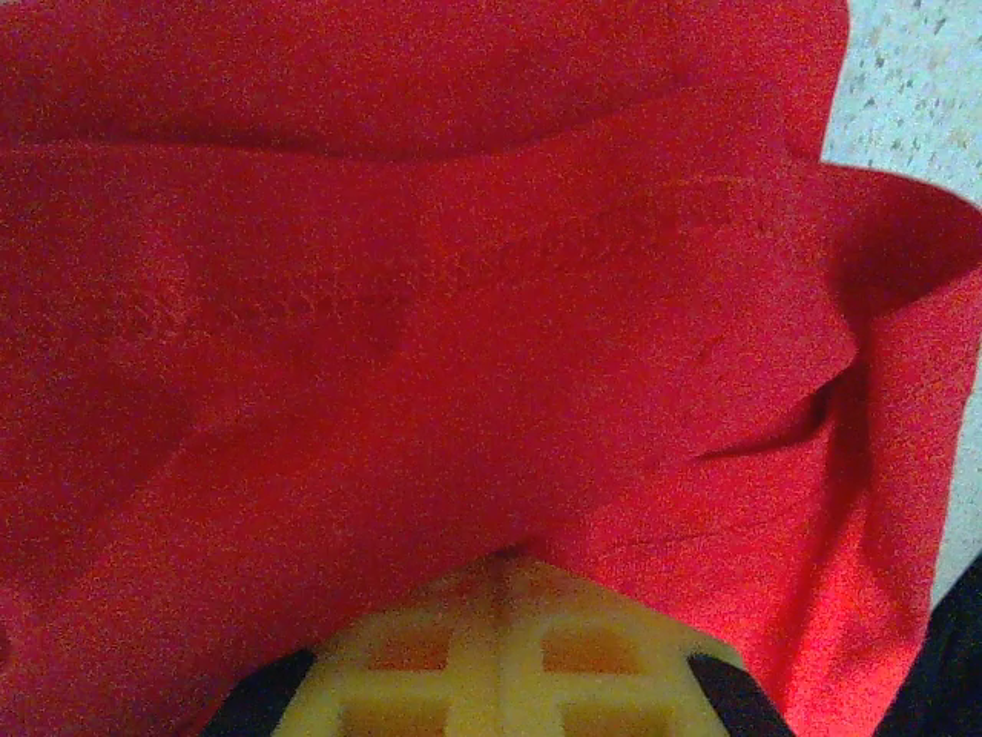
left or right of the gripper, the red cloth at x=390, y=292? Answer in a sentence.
The answer is left.
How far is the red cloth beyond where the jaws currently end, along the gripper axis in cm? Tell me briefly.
Still 0.9 cm.
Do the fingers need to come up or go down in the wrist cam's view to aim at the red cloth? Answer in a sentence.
Move the hand up.
